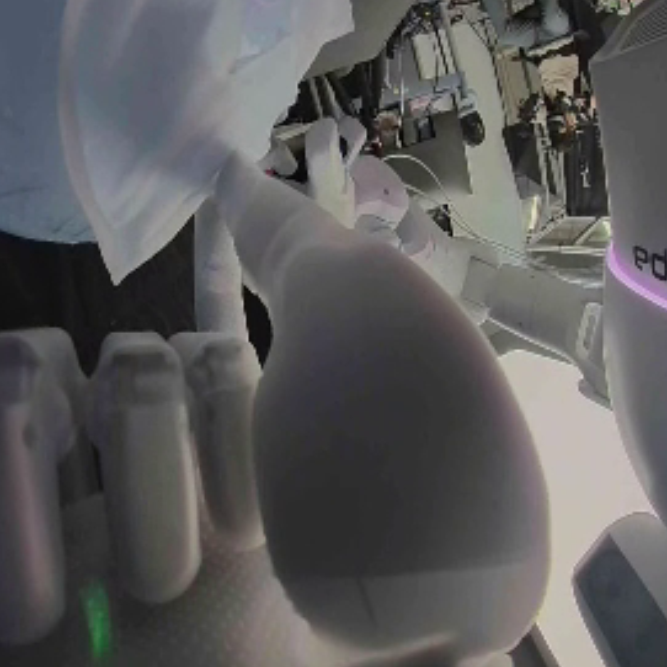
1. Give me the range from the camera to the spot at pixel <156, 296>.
Roughly 127 centimetres.
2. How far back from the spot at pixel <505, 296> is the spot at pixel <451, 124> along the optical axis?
The gap is 85 centimetres.
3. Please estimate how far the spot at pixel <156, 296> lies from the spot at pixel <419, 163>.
About 123 centimetres apart.
